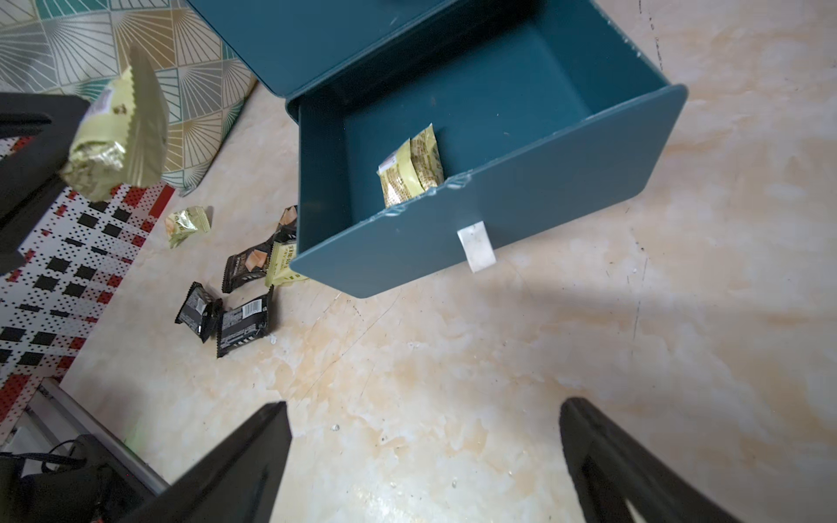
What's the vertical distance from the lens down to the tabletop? Around 24.3 cm
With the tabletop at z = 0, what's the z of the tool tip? Around 14.3 cm
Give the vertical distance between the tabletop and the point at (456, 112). Around 8.1 cm
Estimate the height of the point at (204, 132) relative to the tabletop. Around 4.2 cm
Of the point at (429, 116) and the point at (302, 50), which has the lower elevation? The point at (429, 116)
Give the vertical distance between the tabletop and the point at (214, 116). Around 4.4 cm
